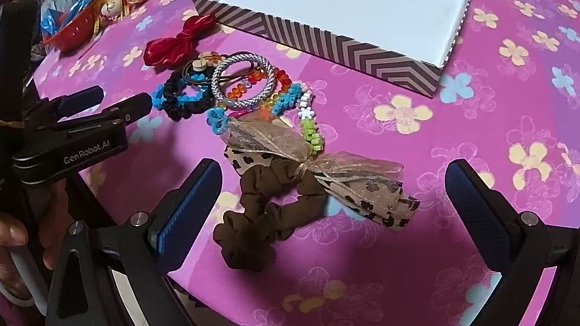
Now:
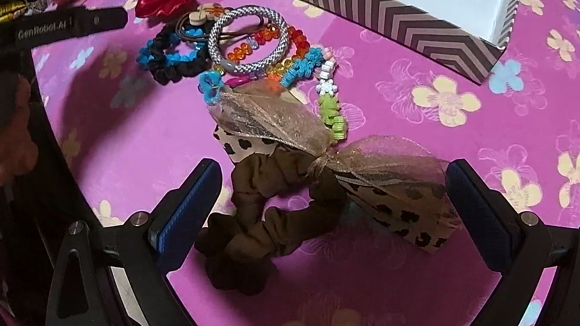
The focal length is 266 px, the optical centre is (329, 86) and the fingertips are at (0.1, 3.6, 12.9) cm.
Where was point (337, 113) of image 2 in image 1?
[315, 131]
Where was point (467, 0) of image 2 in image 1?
[422, 27]
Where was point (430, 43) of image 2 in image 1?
[385, 70]
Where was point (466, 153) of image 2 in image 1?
[420, 154]
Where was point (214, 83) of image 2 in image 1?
[219, 117]
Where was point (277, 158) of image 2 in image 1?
[273, 167]
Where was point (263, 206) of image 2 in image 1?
[264, 203]
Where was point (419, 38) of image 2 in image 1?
[376, 67]
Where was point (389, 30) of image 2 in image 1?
[353, 63]
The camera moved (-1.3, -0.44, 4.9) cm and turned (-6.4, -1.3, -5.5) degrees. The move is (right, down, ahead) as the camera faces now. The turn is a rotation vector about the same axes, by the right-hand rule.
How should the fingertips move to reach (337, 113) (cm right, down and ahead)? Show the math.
Match in image 1: (315, 131)
Lens distortion: small
Corrected for the turn = (315, 131) rotated by (6.4, 1.3, 5.5) degrees = (318, 100)
Disparity in x = 318 - 337 = -19 px
Pixels from centre = 318 - 329 = -11 px
Depth = (focal length * move right - pixels from centre * move ahead) / disparity = (266 * (-1.3) - (-11) * 4.9) / (-19) = (-345.8 - (-53.9)) / (-19) = -291.9 / (-19) = 15.4 cm
Right of the camera = (x - centre x) * depth / focal length = (337 - 329) * 15.4 / 266 = 0.5 cm
Down from the camera = (y - centre y) * depth / focal length = (113 - 86) * 15.4 / 266 = 1.6 cm
From the fingertips = (right, down, depth) - fingertips = (0.5, 1.6, 15.4) - (0.1, 3.6, 12.9) = (0.4, -2.0, 2.5) cm
Between the fingers? no
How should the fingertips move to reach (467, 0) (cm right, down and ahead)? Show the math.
Match in image 1: (422, 27)
Lens distortion: too large to triangulate
Depth ~ 21.9 cm
Right of the camera ~ 13.2 cm
Down from the camera ~ -8.2 cm
From the fingertips = (right, down, depth) - fingertips = (13.2, -8.2, 21.9) - (0.1, 3.6, 12.9) = (13.1, -11.8, 9.0) cm
Between the fingers? no
